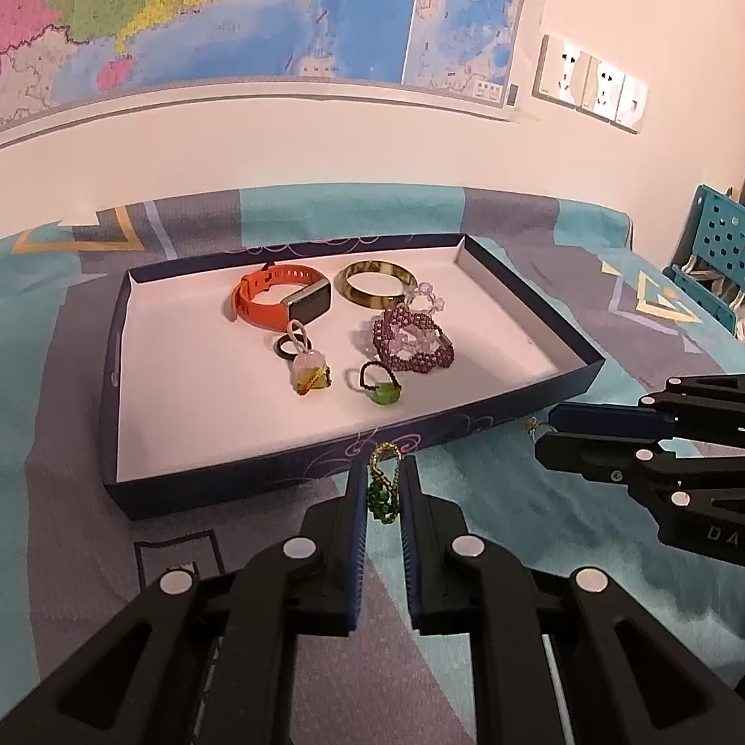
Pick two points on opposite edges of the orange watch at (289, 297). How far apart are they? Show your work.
Real size ≈ 6.9 cm
Edge pixels: (231, 297), (330, 297)
Size in pixels = 330 − 231 = 99 px
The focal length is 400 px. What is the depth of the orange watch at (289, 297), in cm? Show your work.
Depth = focal length × real size ÷ size in pixels = 400 × 6.9 ÷ 99 = 27.9 cm
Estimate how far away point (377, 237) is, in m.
0.326
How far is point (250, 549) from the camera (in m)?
0.157
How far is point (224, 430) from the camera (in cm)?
20.0
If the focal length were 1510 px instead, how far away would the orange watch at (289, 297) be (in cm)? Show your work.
Depth = focal length × real size ÷ size in pixels = 1510 × 6.9 ÷ 99 = 105.2 cm
